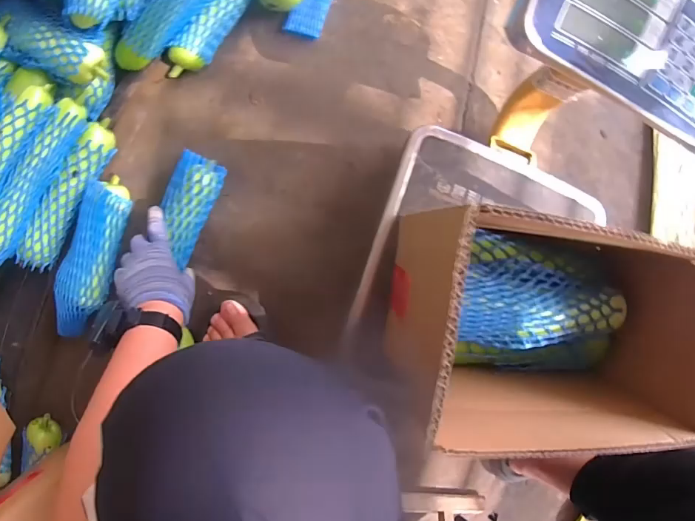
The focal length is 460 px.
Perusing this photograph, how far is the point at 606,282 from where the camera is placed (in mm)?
483

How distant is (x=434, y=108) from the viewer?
2.044ft

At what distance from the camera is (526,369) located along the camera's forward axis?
48.2cm

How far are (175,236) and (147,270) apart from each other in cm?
7.1

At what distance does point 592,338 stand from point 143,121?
0.660 m

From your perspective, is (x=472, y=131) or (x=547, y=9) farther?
(x=472, y=131)

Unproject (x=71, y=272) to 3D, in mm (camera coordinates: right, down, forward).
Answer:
(-370, 6, 532)

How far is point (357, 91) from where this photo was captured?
619 millimetres

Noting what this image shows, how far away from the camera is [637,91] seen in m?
0.332

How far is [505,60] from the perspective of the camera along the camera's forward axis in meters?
0.631

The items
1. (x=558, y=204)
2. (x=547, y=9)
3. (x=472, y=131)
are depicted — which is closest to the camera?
(x=547, y=9)

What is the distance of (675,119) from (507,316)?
26.4cm

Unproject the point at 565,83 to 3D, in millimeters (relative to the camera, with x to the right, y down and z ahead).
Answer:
(252, -214, 459)

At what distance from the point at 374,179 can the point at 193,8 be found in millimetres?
352

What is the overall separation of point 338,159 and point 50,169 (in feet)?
1.299

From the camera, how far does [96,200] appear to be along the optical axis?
53.0 cm

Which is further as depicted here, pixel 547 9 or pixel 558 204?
pixel 558 204

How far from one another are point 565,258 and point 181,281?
460 millimetres

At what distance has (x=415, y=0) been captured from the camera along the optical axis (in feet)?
2.017

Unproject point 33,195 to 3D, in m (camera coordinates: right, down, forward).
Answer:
(-0.419, -0.101, 0.501)

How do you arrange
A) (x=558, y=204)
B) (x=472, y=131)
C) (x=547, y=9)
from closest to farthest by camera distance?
(x=547, y=9)
(x=558, y=204)
(x=472, y=131)

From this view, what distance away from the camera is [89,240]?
532 millimetres
